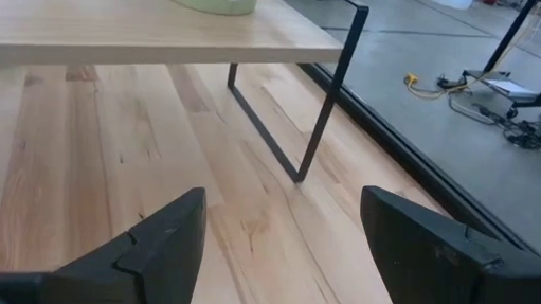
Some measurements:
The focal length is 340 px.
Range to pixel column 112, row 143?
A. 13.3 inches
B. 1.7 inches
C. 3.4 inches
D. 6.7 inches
A
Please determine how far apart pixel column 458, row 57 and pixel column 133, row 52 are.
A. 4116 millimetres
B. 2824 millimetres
A
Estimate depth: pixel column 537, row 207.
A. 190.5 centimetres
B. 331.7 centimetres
A
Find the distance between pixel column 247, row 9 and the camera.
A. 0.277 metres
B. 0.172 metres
A
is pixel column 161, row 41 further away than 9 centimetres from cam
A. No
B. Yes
B
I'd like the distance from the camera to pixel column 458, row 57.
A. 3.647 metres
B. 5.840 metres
A
